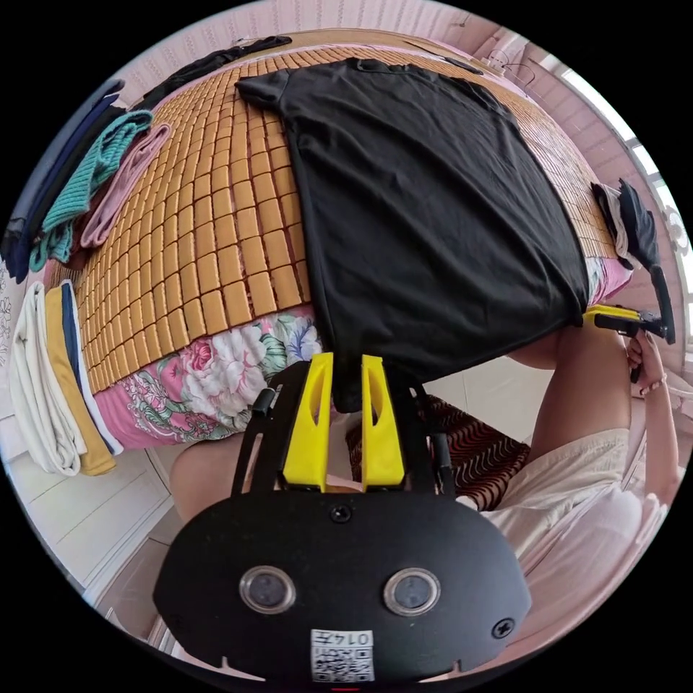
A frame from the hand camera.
**Question:** Could you estimate how far the spot at x=171, y=358 is from the camera (millimeters)? Tell me briefly.
**Answer:** Its depth is about 184 mm.

**Question:** Could you estimate how far the spot at x=244, y=283 is from the camera (millimeters)? Tell me briefly.
**Answer:** Its depth is about 183 mm.

**Question:** Could you estimate how far the spot at x=331, y=236 is from the camera (millimeters)? Tell me briefly.
**Answer:** Its depth is about 185 mm.

**Question:** Could you estimate how far the spot at x=286, y=187 is from the camera (millimeters)? Tell me briefly.
**Answer:** Its depth is about 183 mm.

**Question:** Could you estimate how far the spot at x=270, y=368 is from the camera (millimeters)? Tell me briefly.
**Answer:** Its depth is about 188 mm.

**Question:** Could you estimate how far the spot at x=211, y=274 is from the camera (millimeters)? Tell me briefly.
**Answer:** Its depth is about 176 mm.

